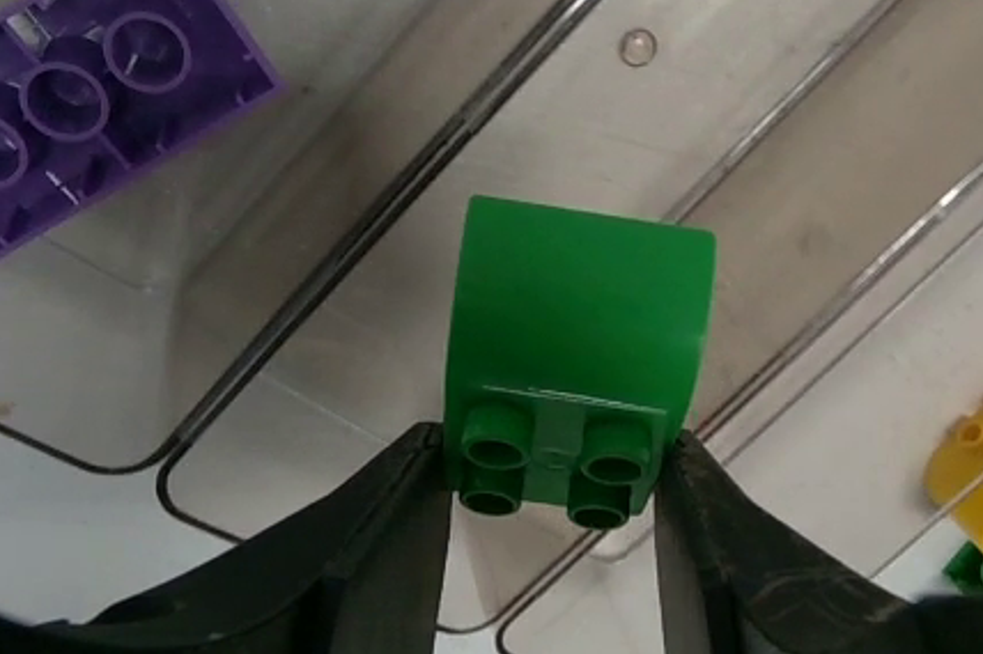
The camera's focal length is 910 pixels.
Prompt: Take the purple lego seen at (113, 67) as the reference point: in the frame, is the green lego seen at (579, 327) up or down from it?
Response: down

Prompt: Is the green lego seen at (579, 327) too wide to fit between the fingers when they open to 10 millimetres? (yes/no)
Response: yes

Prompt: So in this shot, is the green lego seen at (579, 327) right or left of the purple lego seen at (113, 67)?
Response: right

